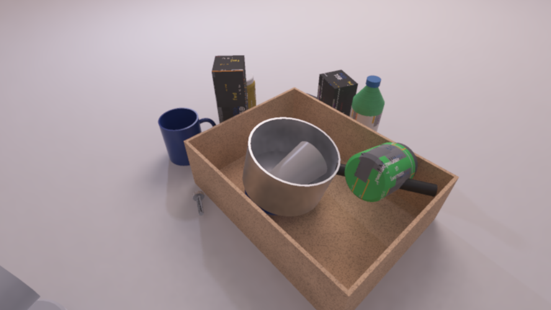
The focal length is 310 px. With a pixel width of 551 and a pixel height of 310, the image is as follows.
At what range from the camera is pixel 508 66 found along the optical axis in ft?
3.526

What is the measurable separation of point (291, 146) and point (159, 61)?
2.307 feet

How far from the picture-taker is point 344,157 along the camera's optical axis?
2.371 feet

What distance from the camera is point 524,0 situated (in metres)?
1.596

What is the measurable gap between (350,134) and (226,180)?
11.70 inches

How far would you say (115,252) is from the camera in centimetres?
56.2

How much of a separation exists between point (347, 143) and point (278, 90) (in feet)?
1.176

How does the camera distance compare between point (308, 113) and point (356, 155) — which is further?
point (308, 113)

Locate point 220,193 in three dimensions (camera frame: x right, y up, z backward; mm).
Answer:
(-102, -71, -579)

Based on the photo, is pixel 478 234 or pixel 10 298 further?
pixel 478 234

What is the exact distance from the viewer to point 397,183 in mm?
511

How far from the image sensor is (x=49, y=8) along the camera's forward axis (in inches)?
60.29

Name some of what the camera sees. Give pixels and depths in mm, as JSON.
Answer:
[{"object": "mug", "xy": [178, 136], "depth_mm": 664}, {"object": "pot", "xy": [275, 147], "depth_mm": 669}, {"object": "bolt", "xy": [198, 199], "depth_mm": 629}, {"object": "cup", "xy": [301, 165], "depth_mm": 562}]

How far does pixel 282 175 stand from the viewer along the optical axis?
554 mm

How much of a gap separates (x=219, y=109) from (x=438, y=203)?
0.462 m

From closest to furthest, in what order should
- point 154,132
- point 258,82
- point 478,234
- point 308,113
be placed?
point 478,234, point 308,113, point 154,132, point 258,82

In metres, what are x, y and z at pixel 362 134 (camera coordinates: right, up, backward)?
(0.180, 0.043, -0.646)

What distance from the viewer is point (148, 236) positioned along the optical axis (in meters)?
0.585
